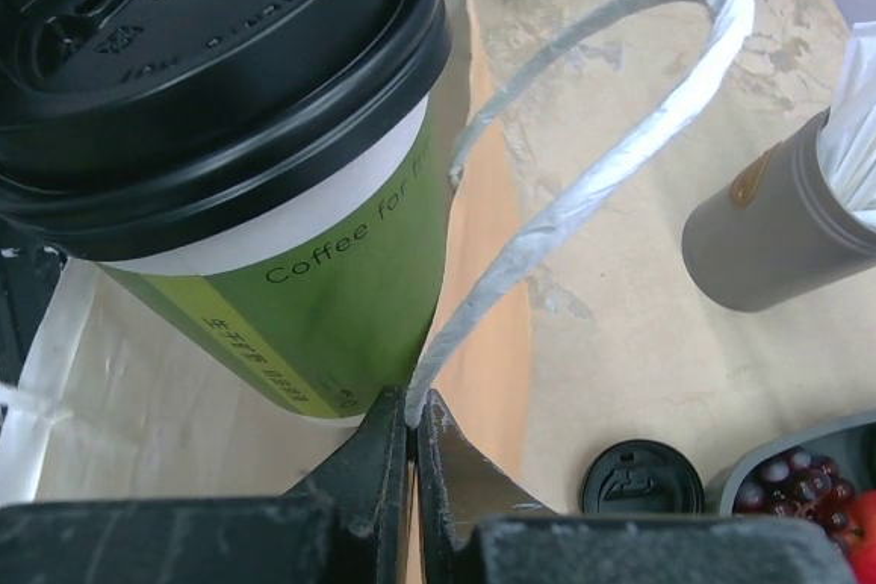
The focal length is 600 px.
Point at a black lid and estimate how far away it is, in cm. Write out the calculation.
Location: (640, 477)
Opposite edges: (586, 477), (698, 477)
Apparent size = 698 − 586 = 112 px
True size ≈ 8.3 cm
Depth = focal length × true size / apparent size = 600 × 8.3 / 112 = 44.5 cm
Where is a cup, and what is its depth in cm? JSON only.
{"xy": [206, 126], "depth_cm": 7.3}
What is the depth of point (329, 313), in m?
0.112
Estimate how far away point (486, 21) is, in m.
0.533
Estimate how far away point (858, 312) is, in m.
0.505
